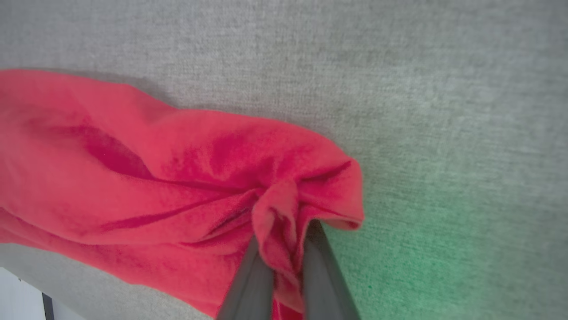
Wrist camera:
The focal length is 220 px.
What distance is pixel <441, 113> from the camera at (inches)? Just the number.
2.9
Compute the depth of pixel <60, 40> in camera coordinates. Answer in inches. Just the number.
4.9
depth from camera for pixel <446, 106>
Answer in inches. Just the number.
2.8
